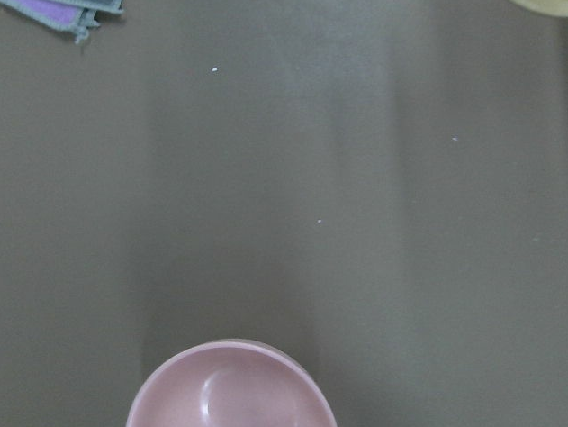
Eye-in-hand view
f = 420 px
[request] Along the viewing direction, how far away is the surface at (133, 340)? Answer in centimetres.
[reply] The camera is 32.0 cm from the surface at (133, 340).
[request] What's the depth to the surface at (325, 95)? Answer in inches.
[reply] It's about 12.0 in away.
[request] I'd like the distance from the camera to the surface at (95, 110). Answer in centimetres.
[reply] Around 31.6 cm.
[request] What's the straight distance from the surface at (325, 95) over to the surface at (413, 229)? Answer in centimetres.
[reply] ~11.7 cm
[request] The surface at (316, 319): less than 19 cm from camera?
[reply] no
